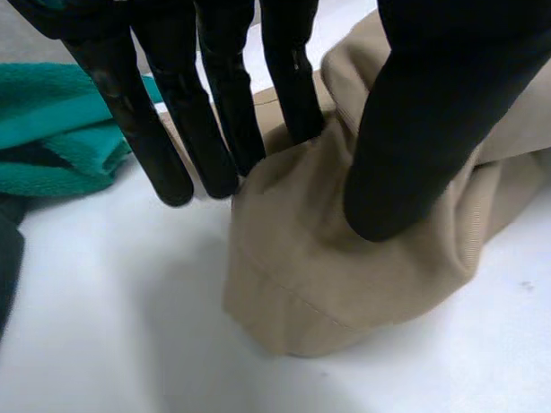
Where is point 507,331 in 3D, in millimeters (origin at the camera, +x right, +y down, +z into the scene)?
(80, 43, 119)

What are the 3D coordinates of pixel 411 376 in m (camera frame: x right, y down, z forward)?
(0.046, 0.058, 0.117)

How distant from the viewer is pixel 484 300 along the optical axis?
0.425 ft

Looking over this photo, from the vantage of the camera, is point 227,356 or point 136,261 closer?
point 227,356

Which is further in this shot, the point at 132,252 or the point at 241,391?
the point at 132,252

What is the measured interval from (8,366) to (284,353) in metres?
0.133

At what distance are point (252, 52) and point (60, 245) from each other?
368 mm

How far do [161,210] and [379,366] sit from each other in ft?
0.547

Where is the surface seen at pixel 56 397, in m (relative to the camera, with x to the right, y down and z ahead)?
(-0.091, 0.079, 0.144)

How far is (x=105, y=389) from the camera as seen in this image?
141 millimetres

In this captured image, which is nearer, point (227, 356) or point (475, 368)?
point (475, 368)

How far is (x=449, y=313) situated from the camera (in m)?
0.130

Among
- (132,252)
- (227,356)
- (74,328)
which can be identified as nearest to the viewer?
(227,356)

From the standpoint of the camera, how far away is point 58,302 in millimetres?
189

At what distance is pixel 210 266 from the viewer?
0.182 meters

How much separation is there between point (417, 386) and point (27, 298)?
0.674 ft

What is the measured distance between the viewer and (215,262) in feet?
0.600

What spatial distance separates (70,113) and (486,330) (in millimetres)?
273

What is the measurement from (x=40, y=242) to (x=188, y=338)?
155 millimetres

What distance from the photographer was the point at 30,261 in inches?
8.88

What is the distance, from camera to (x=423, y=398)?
0.363 feet

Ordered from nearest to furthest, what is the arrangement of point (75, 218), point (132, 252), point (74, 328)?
point (74, 328) → point (132, 252) → point (75, 218)

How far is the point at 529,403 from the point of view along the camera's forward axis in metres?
0.102
